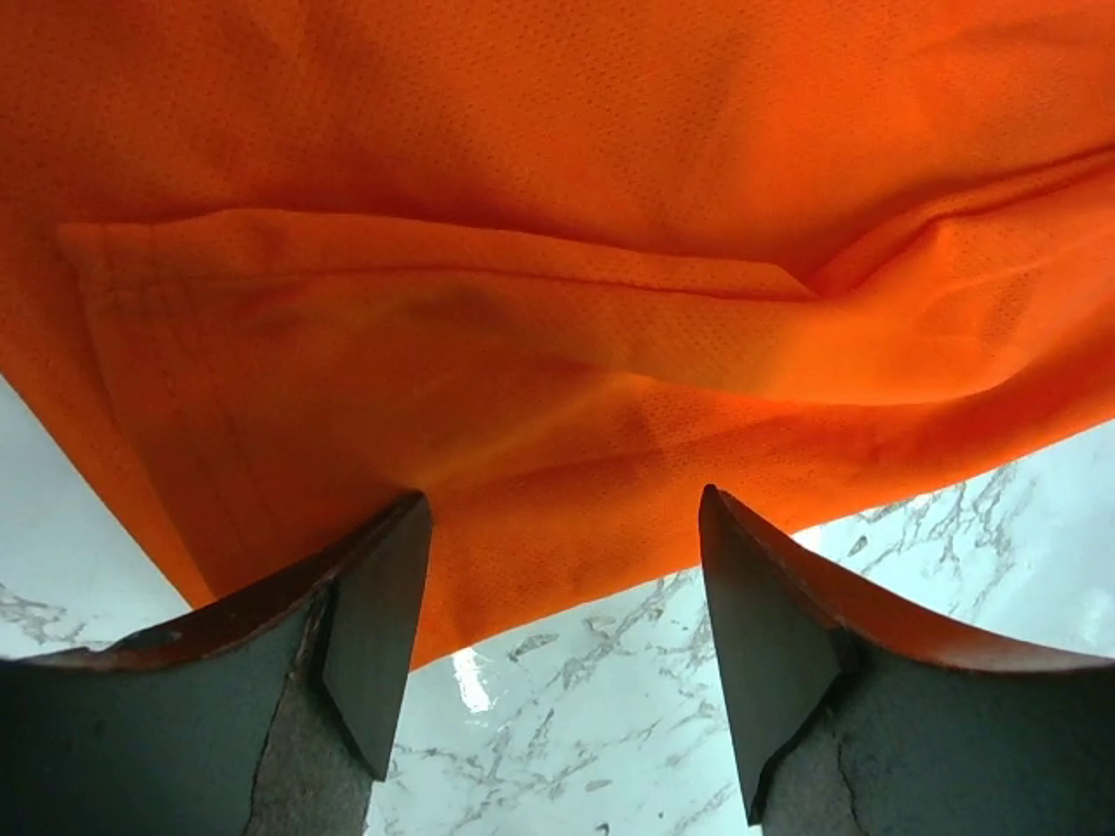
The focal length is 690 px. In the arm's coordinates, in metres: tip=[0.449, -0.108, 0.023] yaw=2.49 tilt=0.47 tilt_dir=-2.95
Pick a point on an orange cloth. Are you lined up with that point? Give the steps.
Orange cloth: at (554, 265)
Spot straight below the gripper: (548, 484)
Offset right in the picture: about -0.002 m
Offset up in the picture: about 0.055 m
Picture right, in the arm's axes = (cos(yaw), sin(yaw)) = (cos(2.49), sin(2.49)) = (-0.795, 0.606)
Picture up, in the arm's axes = (-sin(yaw), cos(yaw)) = (-0.606, -0.795)
Move = offset right * picture right + offset up * picture up = -0.002 * (-0.795, 0.606) + 0.055 * (-0.606, -0.795) = (-0.032, -0.045) m
New position = tip + move = (0.449, -0.108) + (-0.032, -0.045) = (0.417, -0.153) m
Distance to move = sqrt((-0.032)^2 + (-0.045)^2) = 0.055 m
Lined up (within 0.02 m)? 0.055 >= 0.02, so no
